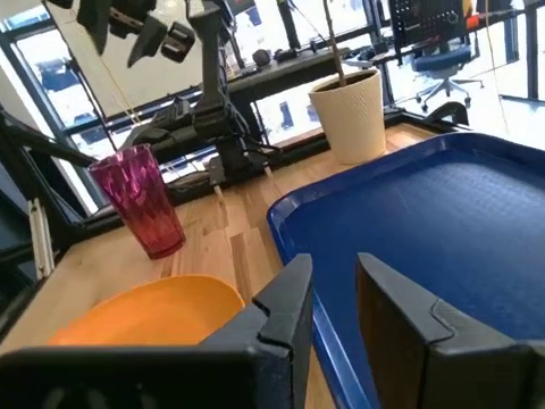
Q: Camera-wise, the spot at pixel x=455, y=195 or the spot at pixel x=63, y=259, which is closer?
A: the spot at pixel x=455, y=195
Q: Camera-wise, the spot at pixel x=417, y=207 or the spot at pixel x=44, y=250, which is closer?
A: the spot at pixel x=417, y=207
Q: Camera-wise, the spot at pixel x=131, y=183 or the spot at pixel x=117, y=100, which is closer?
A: the spot at pixel x=131, y=183
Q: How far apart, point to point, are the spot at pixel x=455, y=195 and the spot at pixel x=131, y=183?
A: 43.3 cm
